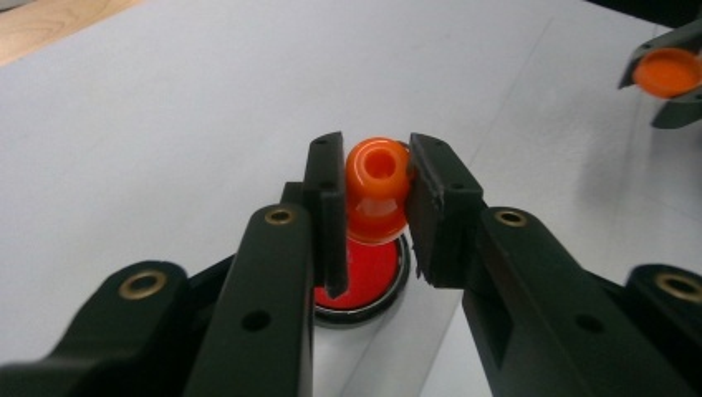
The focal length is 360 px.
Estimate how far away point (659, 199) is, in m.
0.233
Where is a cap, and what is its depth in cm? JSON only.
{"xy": [669, 73], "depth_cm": 17.5}
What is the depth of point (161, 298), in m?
0.055
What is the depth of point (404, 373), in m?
0.159
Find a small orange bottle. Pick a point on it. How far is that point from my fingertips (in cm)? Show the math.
Where the fingertips would meet: at (366, 183), depth ≈ 10.8 cm
Small orange bottle: at (376, 186), depth ≈ 10.1 cm
Forward = object depth - fingertip depth = 10.1 - 10.8 = -0.7 cm
Right of the fingertips ≈ 0.2 cm
Down from the fingertips ≈ 0.1 cm
Distance = sqrt(forward^2 + right^2 + down^2) = sqrt((-0.7)^2 + 0.2^2 + 0.1^2) = 0.7 cm
